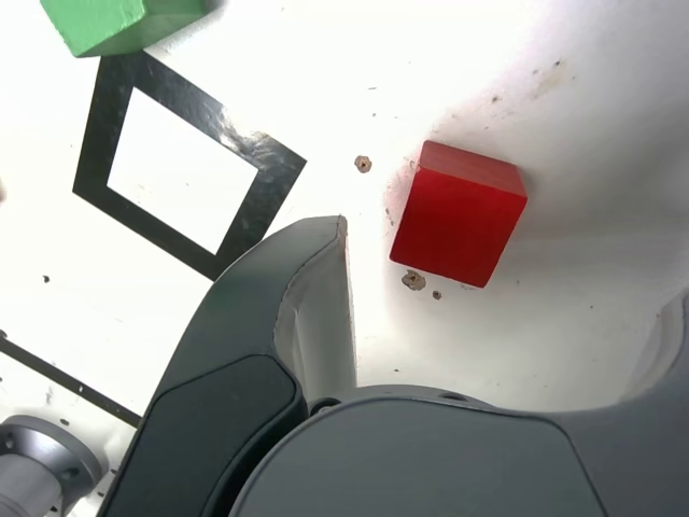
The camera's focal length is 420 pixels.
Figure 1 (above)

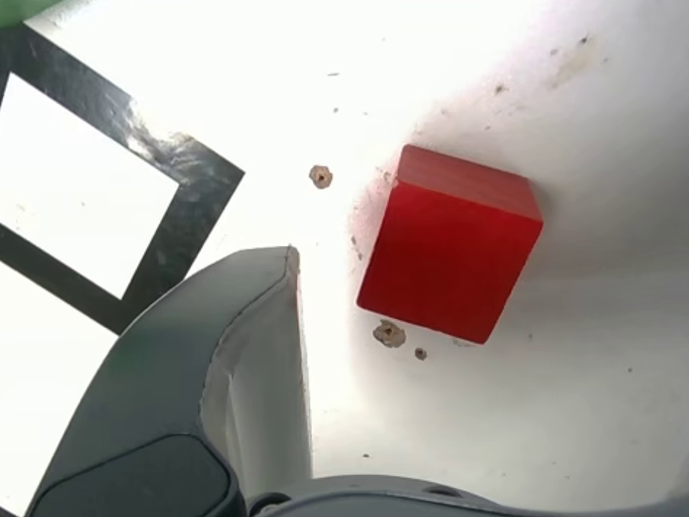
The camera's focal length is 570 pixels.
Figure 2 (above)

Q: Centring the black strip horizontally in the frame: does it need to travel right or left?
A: right
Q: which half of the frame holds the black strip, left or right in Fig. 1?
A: left
